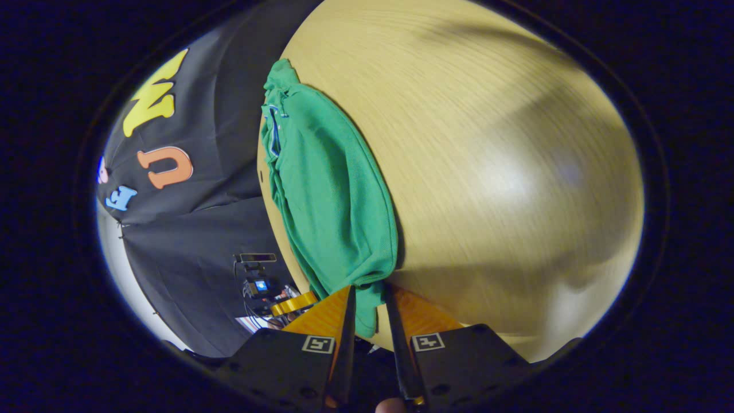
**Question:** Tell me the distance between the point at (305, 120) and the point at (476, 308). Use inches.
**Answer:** 8.6

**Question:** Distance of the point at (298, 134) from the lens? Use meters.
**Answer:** 0.181

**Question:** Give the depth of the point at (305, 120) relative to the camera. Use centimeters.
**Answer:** 15.0

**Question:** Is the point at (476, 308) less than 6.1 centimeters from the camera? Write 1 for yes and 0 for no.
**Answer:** 0

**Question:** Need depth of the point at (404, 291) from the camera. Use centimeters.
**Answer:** 12.7

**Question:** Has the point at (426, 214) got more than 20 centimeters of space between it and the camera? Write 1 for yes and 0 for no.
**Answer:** 0

